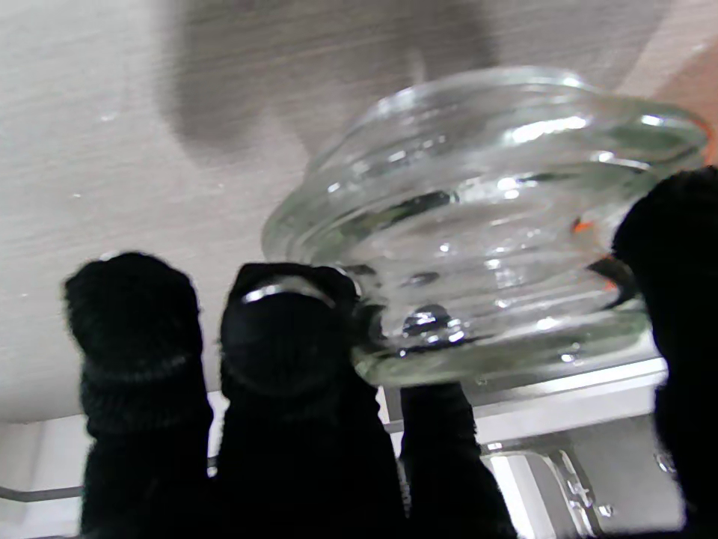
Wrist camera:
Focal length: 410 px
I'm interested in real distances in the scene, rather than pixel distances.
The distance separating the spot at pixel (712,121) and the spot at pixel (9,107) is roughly 21.8 cm.
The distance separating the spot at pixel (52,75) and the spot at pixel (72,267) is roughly 10.1 cm.
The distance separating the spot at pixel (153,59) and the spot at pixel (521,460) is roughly 41.6 cm.
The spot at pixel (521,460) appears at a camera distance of 38.4 cm.
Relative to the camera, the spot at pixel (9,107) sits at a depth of 9.2 cm.
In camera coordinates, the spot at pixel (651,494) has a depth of 36.6 cm.
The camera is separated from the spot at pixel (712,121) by 15.2 cm.
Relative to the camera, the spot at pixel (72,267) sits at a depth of 16.2 cm.
